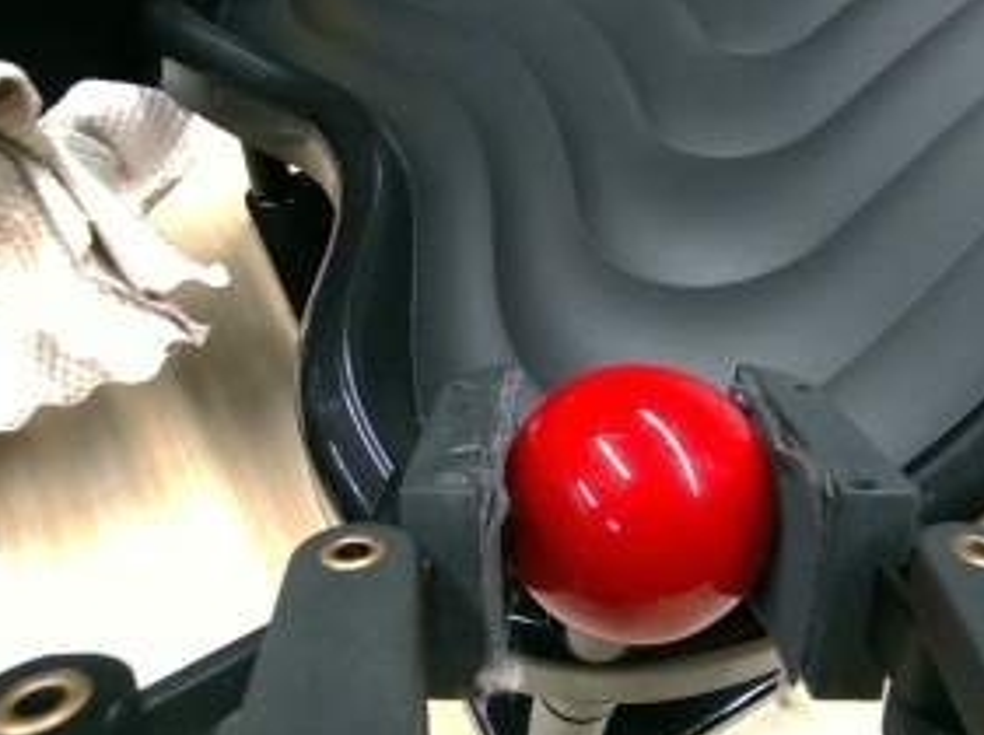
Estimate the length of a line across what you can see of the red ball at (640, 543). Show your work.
Actual size ≈ 3.1 cm
Edge pixels: (640, 365), (640, 642)
Size in the image = 642 - 365 = 277 px
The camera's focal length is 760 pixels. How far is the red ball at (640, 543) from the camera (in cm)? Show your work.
Depth = focal length × actual size / size in the image = 760 × 3.1 / 277 = 8.5 cm
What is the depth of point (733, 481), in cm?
8.4
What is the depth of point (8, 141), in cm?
17.7
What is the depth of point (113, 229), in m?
0.182
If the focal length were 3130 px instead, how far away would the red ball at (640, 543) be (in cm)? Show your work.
Depth = focal length × actual size / size in the image = 3130 × 3.1 / 277 = 35.0 cm
